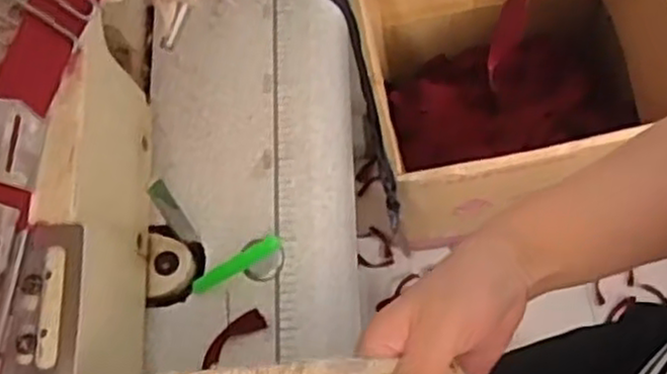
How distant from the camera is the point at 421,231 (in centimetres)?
107.9

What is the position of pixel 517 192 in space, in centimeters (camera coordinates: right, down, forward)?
(23.6, 0.7, 92.8)

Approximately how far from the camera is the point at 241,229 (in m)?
0.437

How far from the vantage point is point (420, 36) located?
1.108 m

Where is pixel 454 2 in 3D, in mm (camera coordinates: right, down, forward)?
(175, -264, 1054)

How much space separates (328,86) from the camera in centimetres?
47.4

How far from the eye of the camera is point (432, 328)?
34.1 centimetres

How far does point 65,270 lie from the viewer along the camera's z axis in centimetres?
33.5

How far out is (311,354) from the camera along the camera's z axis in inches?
16.25

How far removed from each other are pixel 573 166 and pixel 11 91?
66.4cm

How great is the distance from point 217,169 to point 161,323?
95 millimetres

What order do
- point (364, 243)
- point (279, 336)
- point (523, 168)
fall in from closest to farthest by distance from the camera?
point (279, 336) → point (523, 168) → point (364, 243)

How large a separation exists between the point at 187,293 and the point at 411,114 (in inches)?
28.93

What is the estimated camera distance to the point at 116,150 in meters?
0.388

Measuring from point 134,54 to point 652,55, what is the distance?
0.813 metres

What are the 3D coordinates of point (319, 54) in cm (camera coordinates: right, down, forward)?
(-0.8, -8.5, 48.0)

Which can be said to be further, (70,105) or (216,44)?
(216,44)

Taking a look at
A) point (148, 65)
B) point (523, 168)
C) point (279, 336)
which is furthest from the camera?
point (523, 168)

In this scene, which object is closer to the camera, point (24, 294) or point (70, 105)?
point (24, 294)

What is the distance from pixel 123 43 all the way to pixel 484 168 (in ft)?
1.594

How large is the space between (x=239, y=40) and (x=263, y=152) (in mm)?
80

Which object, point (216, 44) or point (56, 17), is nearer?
point (56, 17)

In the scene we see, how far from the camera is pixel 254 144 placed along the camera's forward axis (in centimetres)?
45.7
